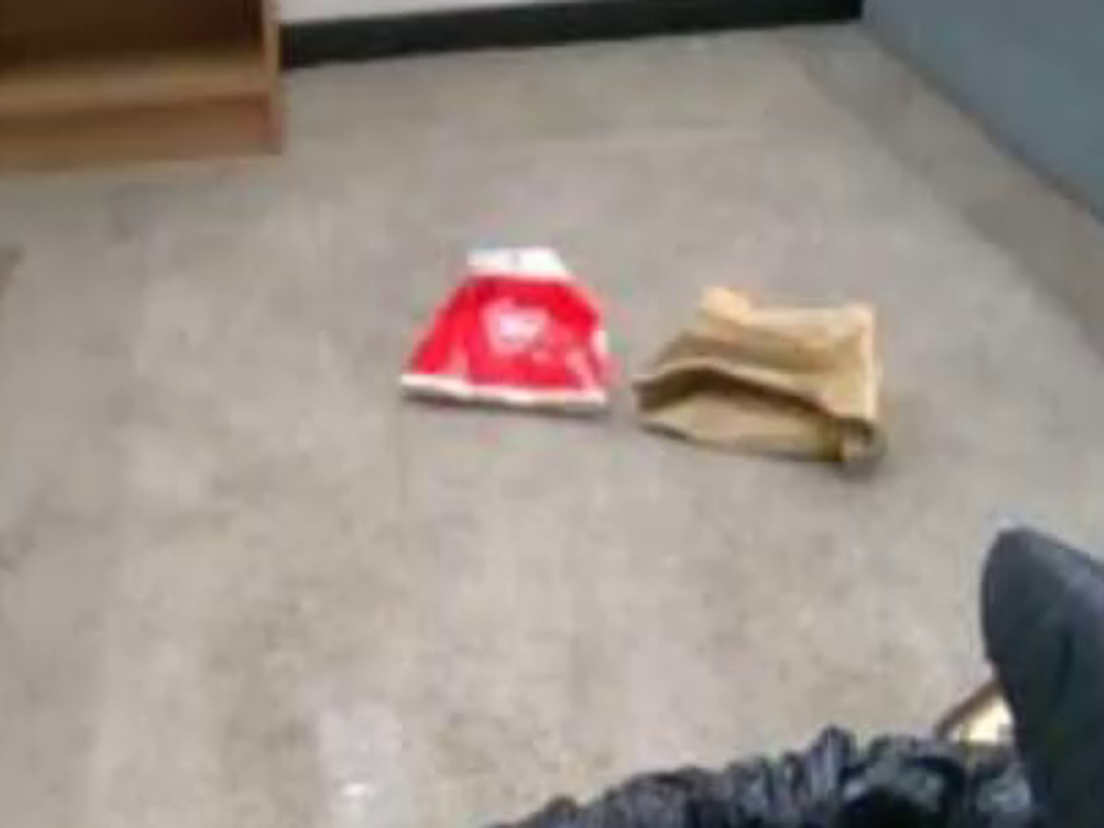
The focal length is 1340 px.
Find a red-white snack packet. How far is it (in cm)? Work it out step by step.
Position in the image: (520, 334)
Edges: (431, 321), (606, 334)
Size in pixels = √((606 - 431)² + (334 - 321)²) = 175 px
Actual size ≈ 14.1 cm
Distance = focal length × actual size / size in pixels = 1340 × 14.1 / 175 = 108.0 cm
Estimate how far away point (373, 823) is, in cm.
70.5
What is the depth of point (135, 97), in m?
1.557
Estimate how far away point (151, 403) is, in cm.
109.7
